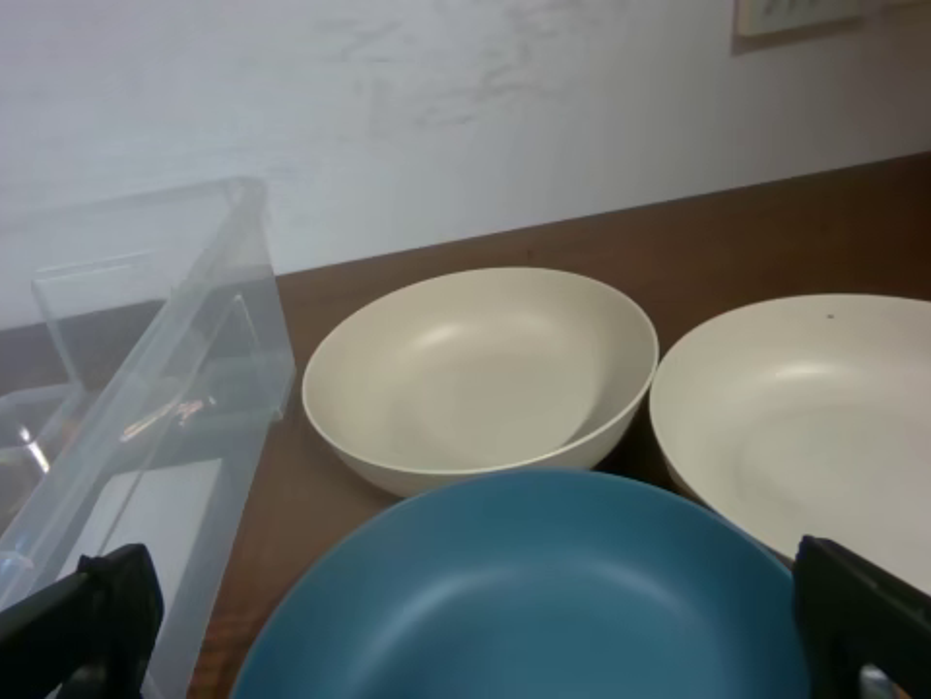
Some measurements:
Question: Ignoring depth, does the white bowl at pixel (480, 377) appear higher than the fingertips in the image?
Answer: Yes.

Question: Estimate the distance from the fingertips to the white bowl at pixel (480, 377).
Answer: 33 cm, roughly.

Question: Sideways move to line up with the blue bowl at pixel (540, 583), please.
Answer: Roughly 3 cm to the right for the blue bowl at pixel (540, 583).

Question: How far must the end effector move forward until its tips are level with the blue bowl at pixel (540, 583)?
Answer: 13 cm forward.

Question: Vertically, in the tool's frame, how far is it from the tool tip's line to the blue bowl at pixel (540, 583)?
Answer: Just 14 cm down.

